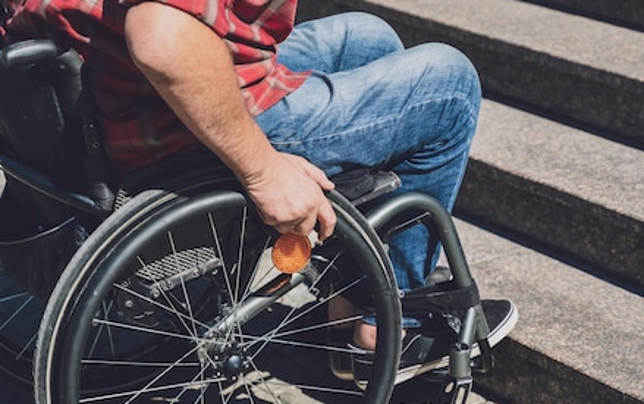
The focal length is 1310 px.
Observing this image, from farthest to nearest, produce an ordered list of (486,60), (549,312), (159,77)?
1. (486,60)
2. (549,312)
3. (159,77)

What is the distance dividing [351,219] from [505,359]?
0.89 meters

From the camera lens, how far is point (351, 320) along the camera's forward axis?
3546 mm

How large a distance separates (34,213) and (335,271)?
758 mm

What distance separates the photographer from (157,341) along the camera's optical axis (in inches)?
144

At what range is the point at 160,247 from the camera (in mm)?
2867

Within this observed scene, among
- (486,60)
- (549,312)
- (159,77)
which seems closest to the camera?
(159,77)

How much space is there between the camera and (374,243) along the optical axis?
3004 mm

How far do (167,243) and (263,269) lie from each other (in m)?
1.40

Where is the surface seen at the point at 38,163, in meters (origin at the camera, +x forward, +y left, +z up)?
(2.89, 0.63, 0.08)

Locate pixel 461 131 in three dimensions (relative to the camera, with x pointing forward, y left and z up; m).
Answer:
(3.27, -0.35, 0.18)

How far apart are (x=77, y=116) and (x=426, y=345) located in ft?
3.86

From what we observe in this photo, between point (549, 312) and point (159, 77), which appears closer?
point (159, 77)

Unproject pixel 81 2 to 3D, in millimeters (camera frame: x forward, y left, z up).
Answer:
(2709, 499, 414)

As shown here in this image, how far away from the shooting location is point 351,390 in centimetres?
370

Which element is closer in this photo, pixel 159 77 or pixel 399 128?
pixel 159 77

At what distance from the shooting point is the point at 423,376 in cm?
355

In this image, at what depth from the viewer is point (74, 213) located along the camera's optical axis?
2973mm

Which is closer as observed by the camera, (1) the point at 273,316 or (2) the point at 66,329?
(2) the point at 66,329

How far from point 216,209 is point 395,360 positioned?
625 mm

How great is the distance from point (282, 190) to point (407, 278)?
758mm

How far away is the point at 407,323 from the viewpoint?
3.48m

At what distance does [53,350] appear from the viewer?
2.72 m
